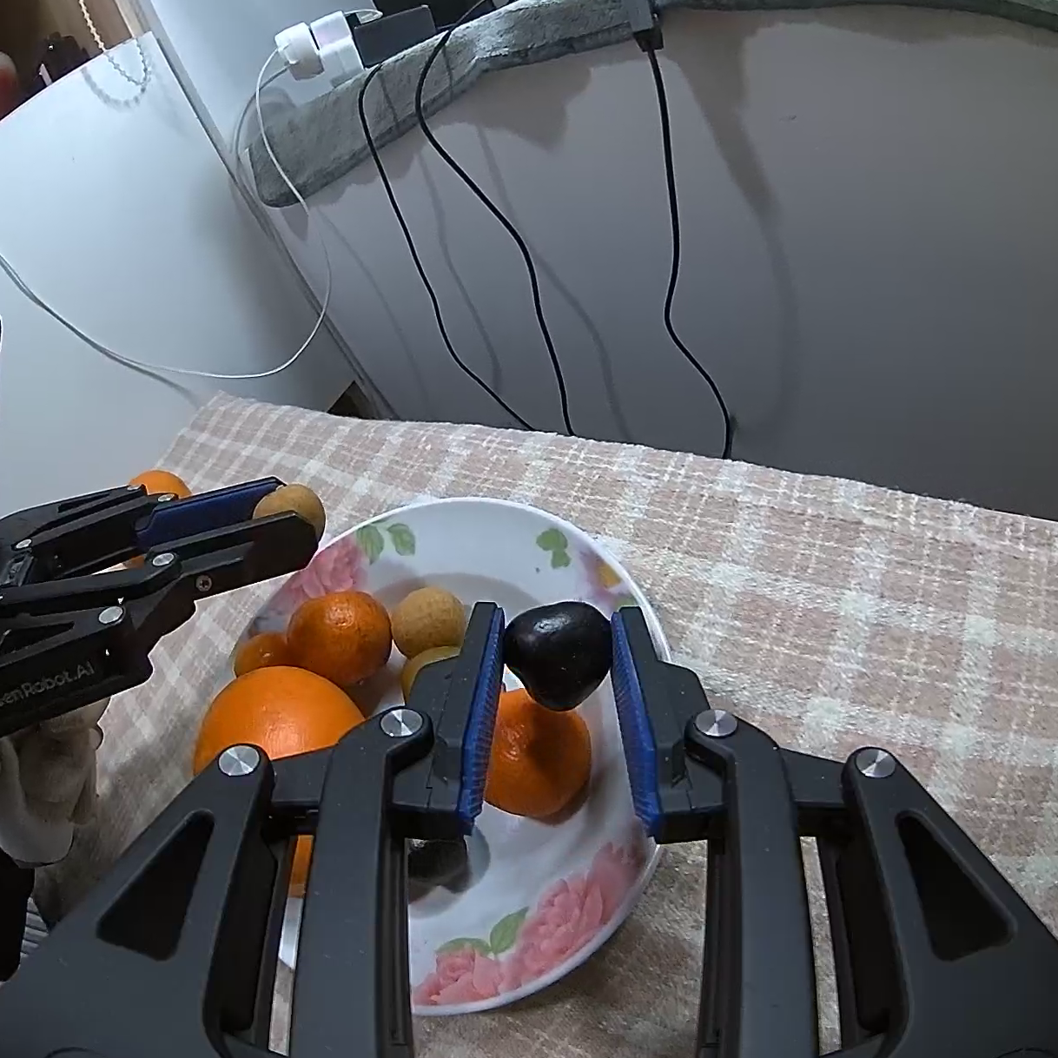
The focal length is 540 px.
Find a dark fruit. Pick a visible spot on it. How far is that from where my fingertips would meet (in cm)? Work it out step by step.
Where the fingertips would meet: at (555, 634), depth ≈ 12.9 cm
Dark fruit: at (558, 644), depth ≈ 11.3 cm
Forward = object depth − fingertip depth = 11.3 − 12.9 = -1.6 cm
Right of the fingertips ≈ 0.1 cm
Down from the fingertips ≈ -0.2 cm
Total distance = √(forward² + right² + down²) = √((-1.6)² + 0.1² + (-0.2)²) = 1.6 cm
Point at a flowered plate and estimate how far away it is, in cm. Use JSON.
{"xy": [539, 900], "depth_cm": 11.1}
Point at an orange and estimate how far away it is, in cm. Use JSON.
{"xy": [337, 633], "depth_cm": 16.4}
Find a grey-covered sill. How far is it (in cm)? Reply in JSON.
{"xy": [318, 142], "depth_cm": 35.5}
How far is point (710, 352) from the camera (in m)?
0.39
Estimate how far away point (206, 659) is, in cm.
23.5
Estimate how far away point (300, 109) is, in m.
0.34
